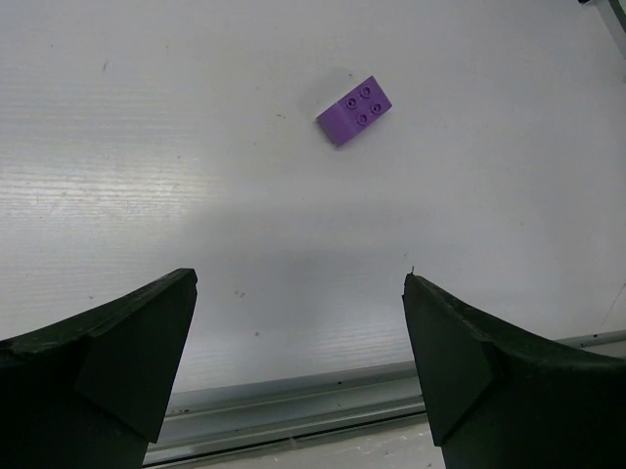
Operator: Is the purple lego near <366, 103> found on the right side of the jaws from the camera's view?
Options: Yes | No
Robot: Yes
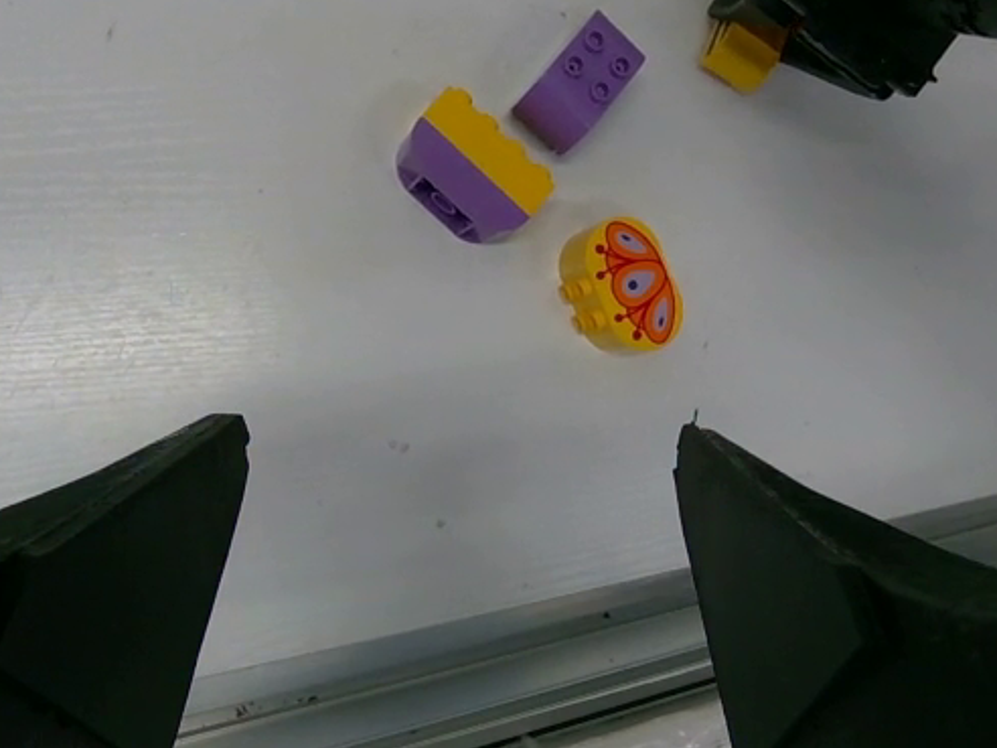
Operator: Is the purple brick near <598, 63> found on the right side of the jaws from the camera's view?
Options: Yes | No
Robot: Yes
